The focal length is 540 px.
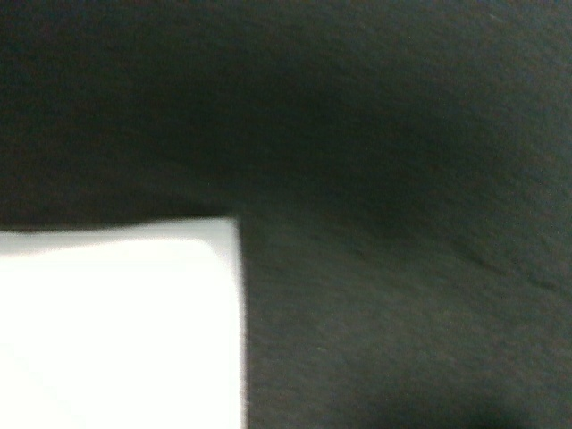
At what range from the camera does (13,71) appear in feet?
0.497

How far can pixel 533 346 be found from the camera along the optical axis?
0.488 feet

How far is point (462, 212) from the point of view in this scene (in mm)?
149

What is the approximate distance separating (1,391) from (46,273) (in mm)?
29

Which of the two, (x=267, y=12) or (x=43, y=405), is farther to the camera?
(x=267, y=12)

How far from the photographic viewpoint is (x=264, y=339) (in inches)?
5.92

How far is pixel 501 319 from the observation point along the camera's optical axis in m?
0.149

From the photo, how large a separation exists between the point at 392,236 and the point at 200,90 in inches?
2.62

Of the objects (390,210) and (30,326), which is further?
(390,210)

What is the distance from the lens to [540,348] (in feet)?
0.488

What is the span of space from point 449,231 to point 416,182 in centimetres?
1.6

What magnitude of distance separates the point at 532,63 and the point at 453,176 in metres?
0.037

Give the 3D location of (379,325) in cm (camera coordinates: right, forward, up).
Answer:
(2.5, 15.0, -3.0)

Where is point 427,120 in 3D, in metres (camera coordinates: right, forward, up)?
(0.039, 0.149, 0.026)

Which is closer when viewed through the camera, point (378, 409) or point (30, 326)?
point (30, 326)

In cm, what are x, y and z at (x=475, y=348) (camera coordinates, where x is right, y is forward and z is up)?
(5.1, 14.9, -3.6)

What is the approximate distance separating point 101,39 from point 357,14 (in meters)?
0.071

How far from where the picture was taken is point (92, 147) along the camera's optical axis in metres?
0.151

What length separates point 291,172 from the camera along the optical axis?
150mm

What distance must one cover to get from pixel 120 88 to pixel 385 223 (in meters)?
0.082

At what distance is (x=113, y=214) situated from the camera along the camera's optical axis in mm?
151
